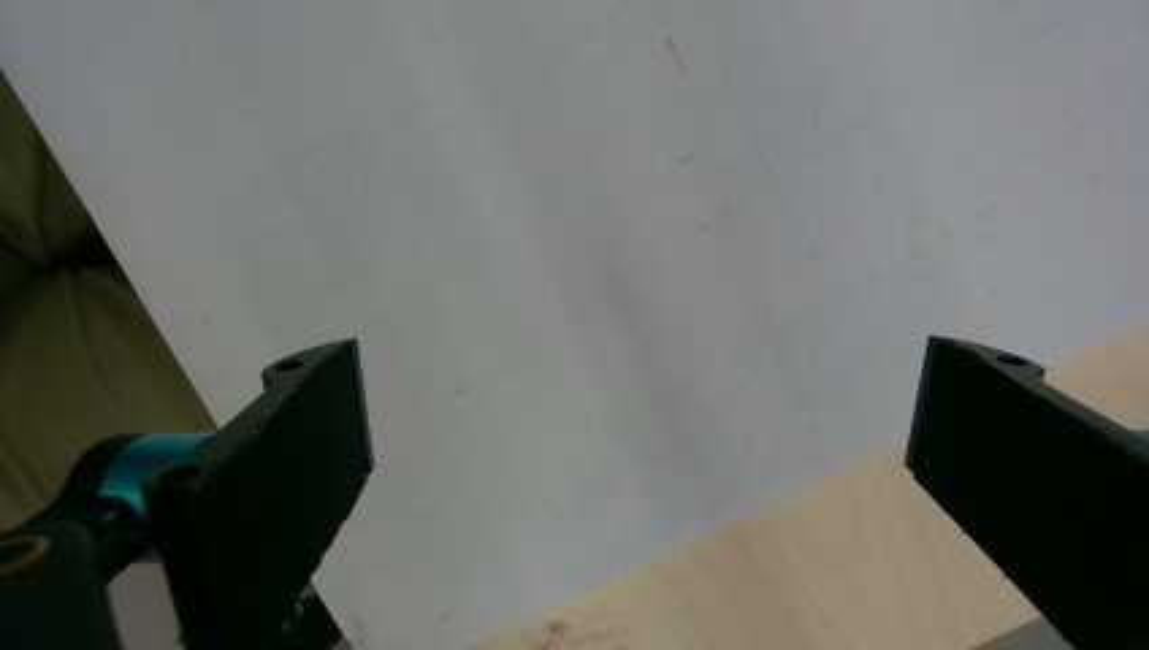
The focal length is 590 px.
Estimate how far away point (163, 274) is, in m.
0.24
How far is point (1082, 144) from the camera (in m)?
0.23
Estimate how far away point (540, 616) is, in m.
0.25
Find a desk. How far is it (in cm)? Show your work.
Location: (651, 204)
Opposite edges: (158, 325), (1131, 325)
Apparent span = 1131 - 158 = 973 px
True span ≈ 39.1 cm
Depth = focal length × true span / apparent span = 590 × 39.1 / 973 = 23.7 cm
